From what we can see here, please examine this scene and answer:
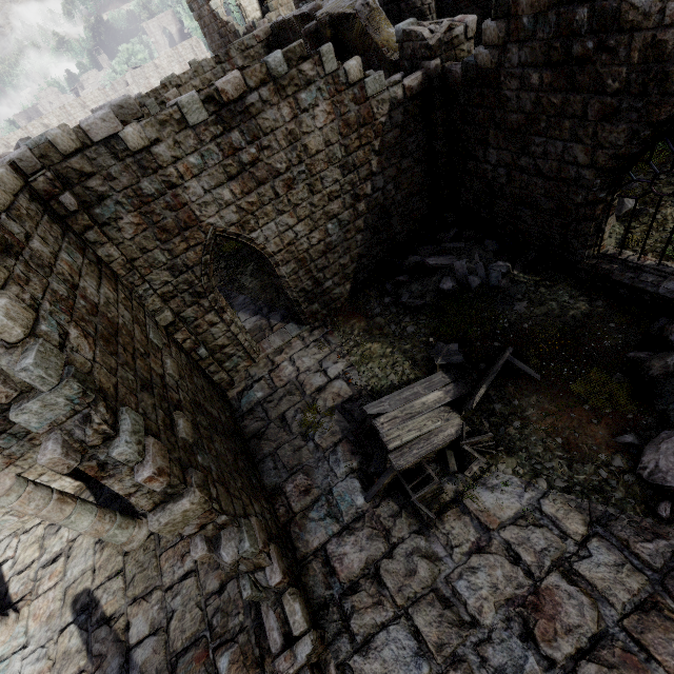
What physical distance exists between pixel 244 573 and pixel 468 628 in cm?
365

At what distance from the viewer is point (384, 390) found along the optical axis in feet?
28.0

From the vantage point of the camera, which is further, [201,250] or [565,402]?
[201,250]

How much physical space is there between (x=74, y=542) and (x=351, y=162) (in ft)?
40.1

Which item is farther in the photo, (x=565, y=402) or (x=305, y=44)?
(x=305, y=44)

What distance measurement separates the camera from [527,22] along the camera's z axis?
607 cm

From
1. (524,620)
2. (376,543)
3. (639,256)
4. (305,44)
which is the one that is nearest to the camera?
(524,620)

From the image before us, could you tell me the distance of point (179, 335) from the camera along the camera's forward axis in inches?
342

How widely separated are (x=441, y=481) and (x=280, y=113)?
8.55m

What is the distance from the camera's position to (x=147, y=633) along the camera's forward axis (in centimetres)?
667

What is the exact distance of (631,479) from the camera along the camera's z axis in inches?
222

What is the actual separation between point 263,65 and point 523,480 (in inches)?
378

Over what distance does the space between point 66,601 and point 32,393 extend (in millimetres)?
7199

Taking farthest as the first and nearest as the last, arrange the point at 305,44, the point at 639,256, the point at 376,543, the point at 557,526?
the point at 305,44 → the point at 639,256 → the point at 376,543 → the point at 557,526

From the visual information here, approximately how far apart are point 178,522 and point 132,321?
3.89 meters

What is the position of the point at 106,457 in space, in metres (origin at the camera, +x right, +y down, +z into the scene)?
(-2.85, 1.49, 4.17)

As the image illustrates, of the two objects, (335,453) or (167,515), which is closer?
(167,515)

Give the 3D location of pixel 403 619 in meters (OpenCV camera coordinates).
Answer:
(1.09, 4.61, 5.49)

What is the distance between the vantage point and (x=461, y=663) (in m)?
4.94

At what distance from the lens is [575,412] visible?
259 inches

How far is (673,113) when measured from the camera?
504 cm

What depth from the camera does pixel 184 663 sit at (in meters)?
6.12

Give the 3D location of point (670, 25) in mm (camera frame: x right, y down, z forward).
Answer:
(4540, -4238, 4590)
